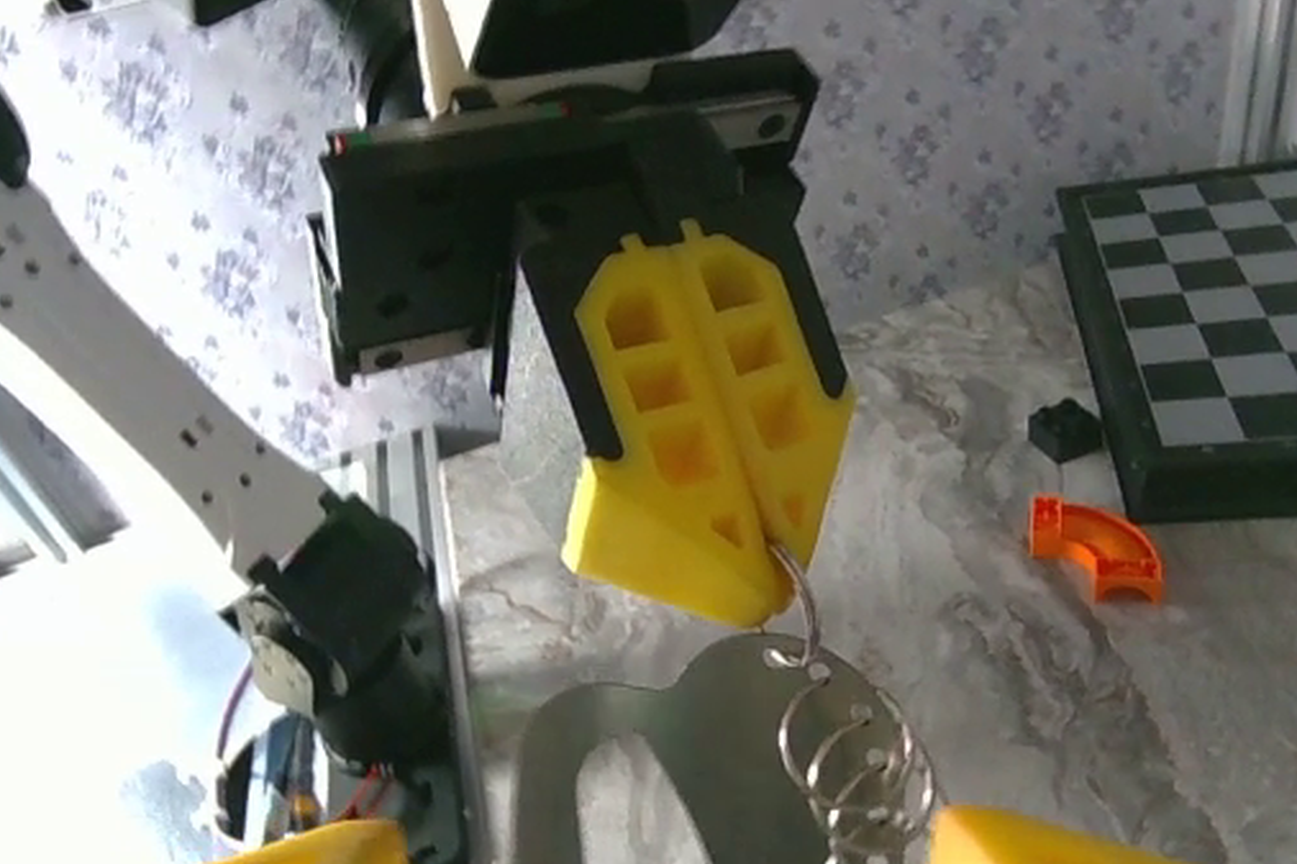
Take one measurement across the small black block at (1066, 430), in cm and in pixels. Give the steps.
Physical size ≈ 4.2 cm
Edges: (1034, 443), (1099, 419)
Apparent size = √((1099 − 1034)² + (443 − 419)²) = 69 px
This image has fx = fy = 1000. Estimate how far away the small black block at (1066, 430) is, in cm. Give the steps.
Distance from the camera = focal length × physical size / apparent size = 1000 × 4.2 / 69 = 60.9 cm
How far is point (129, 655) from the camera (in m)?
0.666
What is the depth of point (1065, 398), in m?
0.623
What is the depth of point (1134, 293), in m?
0.667
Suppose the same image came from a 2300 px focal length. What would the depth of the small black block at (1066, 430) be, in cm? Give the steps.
Distance from the camera = focal length × physical size / apparent size = 2300 × 4.2 / 69 = 140.0 cm
